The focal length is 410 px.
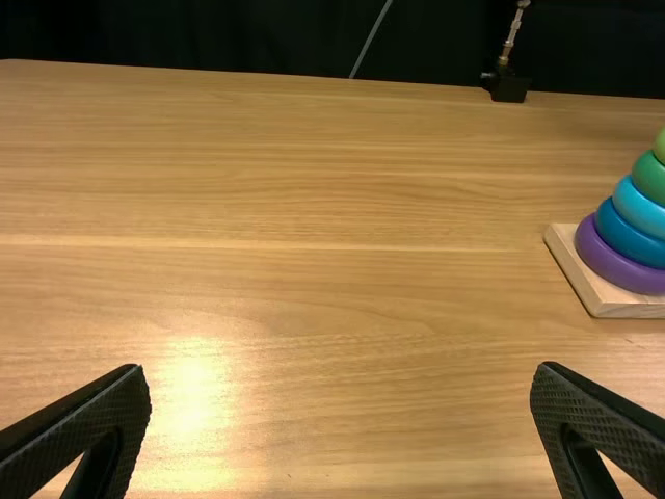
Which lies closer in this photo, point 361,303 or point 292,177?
point 361,303

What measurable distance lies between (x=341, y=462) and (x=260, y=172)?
26.7cm

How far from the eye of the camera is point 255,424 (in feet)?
0.688

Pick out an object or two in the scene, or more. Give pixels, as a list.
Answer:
- purple ring [615, 263]

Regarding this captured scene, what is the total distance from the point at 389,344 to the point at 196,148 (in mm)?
282

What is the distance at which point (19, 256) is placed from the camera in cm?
28.2

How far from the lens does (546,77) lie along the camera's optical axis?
1.997 feet

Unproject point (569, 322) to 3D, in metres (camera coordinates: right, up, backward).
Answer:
(0.160, -0.052, -0.277)

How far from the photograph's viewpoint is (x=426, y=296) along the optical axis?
28.4 centimetres

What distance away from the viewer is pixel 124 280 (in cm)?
27.4

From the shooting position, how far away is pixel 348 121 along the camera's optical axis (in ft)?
1.567

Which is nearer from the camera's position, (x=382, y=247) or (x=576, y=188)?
(x=382, y=247)

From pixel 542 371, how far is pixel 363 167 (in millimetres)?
341

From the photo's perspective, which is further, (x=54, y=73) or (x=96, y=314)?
(x=54, y=73)

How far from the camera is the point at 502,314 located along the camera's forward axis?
27.8 cm

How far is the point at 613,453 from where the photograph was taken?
6.0 centimetres

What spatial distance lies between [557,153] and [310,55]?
0.350m

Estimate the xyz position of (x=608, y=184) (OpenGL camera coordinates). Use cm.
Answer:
(28.3, 6.6, -41.8)
